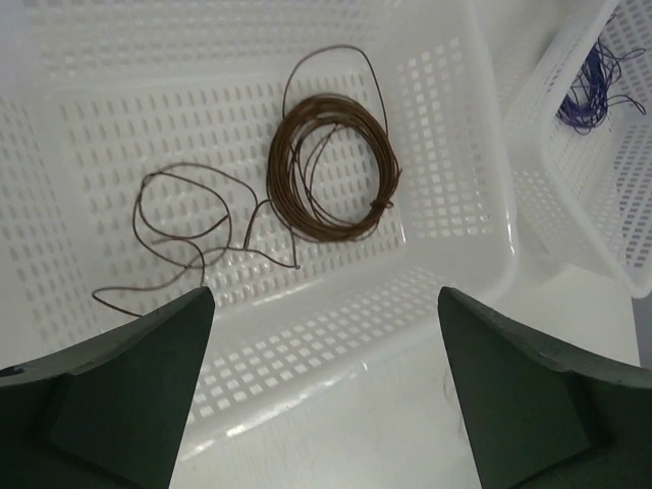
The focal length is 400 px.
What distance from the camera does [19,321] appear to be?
185 mm

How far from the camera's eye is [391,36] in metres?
0.34

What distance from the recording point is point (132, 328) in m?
0.10

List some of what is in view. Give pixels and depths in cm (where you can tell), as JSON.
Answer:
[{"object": "brown coil", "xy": [332, 169], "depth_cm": 35.7}, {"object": "loose brown strand", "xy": [189, 233]}]

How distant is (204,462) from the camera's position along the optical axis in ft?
1.07

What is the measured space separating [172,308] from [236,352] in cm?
18.0

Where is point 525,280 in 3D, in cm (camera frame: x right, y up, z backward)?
(26.7, -3.3, -49.7)

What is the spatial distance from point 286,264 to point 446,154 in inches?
6.79

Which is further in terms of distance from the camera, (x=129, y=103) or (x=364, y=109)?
(x=364, y=109)

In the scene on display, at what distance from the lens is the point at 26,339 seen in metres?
0.19

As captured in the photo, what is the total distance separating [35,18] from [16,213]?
0.11 metres

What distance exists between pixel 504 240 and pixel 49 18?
34.4 centimetres

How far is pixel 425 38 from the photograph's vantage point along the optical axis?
1.061 ft

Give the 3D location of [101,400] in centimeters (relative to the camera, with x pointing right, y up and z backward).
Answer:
(-4.3, -2.9, -8.0)

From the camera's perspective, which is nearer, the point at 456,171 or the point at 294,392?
the point at 294,392

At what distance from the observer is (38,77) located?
0.25 meters

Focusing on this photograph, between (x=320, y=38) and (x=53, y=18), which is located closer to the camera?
(x=53, y=18)

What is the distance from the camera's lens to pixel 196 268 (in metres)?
0.31
